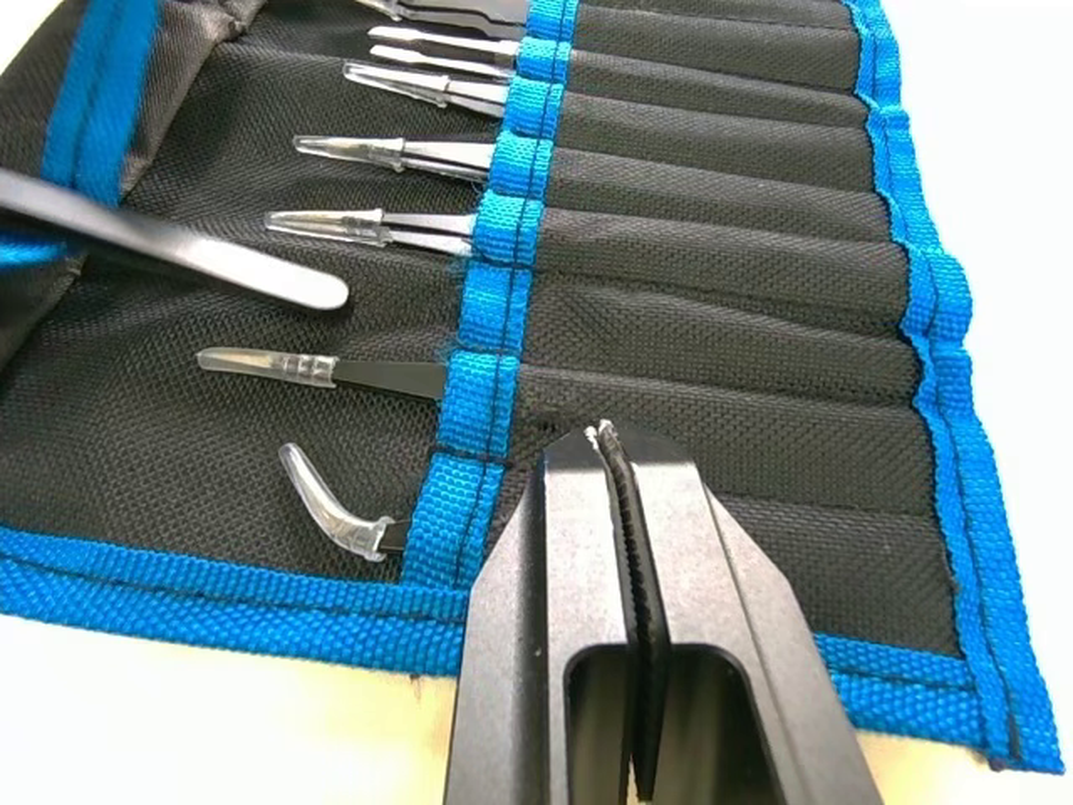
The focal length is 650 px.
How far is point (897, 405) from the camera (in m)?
0.106
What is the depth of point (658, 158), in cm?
13.2
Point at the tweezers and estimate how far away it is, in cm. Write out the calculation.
Pixel: (374, 227)
Endpoints: (265, 224), (469, 235)
Size in the image = √((469 - 265)² + (235 - 224)²) = 204 px
Physical size ≈ 3.5 cm
Distance = focal length × physical size / size in the image = 650 × 3.5 / 204 = 11.2 cm
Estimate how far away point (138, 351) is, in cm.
11.4
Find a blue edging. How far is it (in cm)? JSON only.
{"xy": [990, 604], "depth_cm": 8.8}
